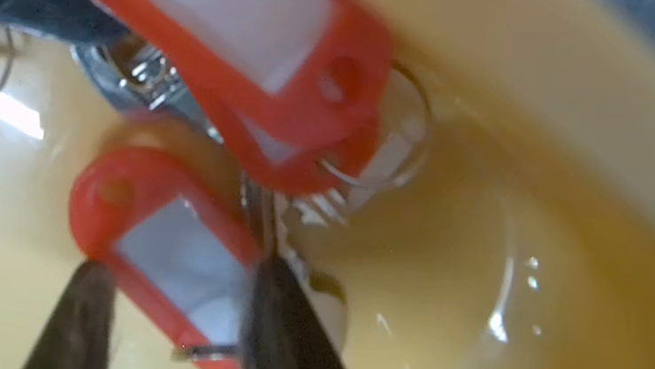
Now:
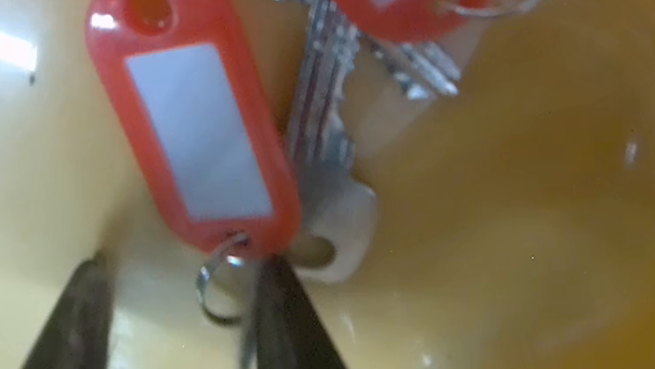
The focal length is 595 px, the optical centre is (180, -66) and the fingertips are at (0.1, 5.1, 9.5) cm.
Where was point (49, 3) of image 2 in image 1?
[1, 123]
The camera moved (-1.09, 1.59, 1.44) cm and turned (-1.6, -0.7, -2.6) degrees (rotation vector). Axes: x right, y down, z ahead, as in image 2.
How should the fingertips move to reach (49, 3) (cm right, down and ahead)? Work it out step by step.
Match in image 1: (1, 123)
Lens distortion: small, but non-square pixels can throw off triangulation
Depth by eye ≈ 8.6 cm
Right of the camera = (x - centre x) * depth / focal length = (49 - 180) * 8.6 / 595 = -1.9 cm
Down from the camera = (y - centre y) * depth / focal length = (3 - (-66)) * 8.6 / 595 = 1.0 cm
From the fingertips = (right, down, depth) - fingertips = (-1.9, 1.0, 8.6) - (0.1, 5.1, 9.5) = (-2.0, -4.1, -0.9) cm
Between the fingers? no
